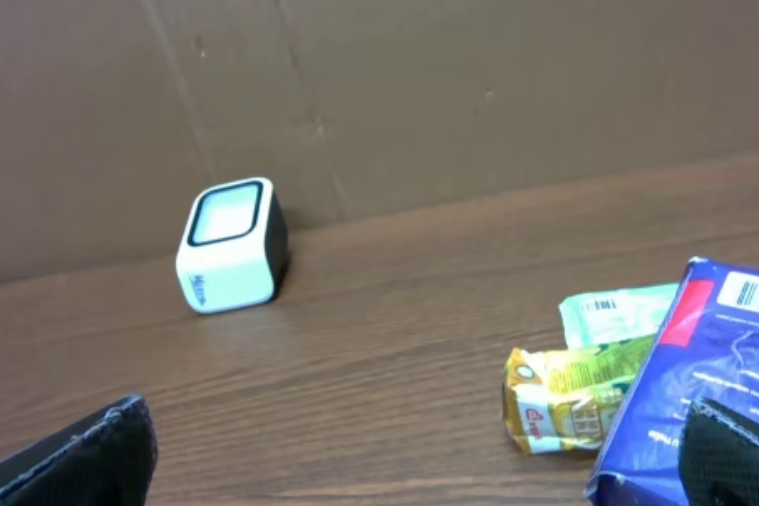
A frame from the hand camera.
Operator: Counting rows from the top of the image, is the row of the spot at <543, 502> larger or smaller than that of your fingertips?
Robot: larger
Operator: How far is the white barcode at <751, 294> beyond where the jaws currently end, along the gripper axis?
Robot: 0.119 metres
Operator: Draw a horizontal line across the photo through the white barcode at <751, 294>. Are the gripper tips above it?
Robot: no
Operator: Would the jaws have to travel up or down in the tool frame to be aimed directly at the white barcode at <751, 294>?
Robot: down
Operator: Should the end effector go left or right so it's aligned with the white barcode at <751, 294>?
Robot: right
